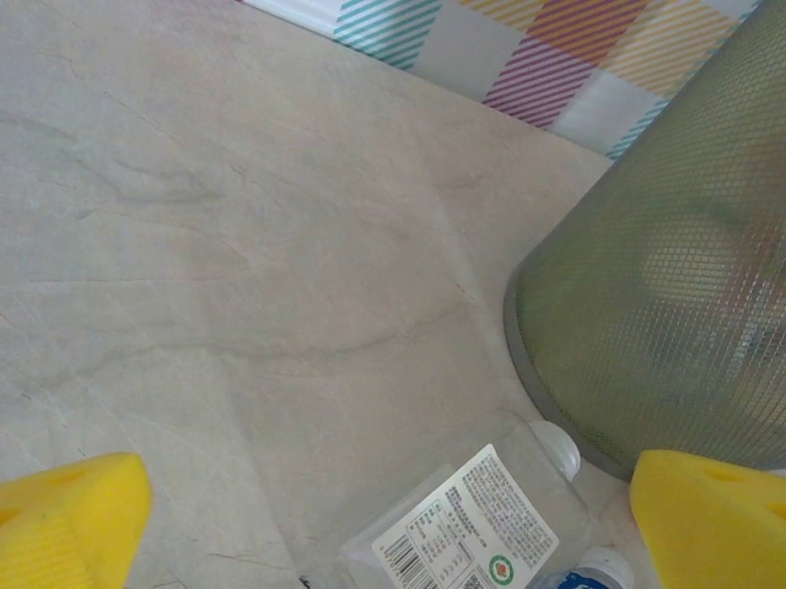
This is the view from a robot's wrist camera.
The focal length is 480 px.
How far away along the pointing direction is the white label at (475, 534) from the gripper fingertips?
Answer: Roughly 88 mm ahead of the tips.
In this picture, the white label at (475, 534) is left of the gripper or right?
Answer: It's right for the white label at (475, 534).
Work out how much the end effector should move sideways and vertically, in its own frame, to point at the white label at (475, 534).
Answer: The gripper should go 42 mm right and 130 mm down.
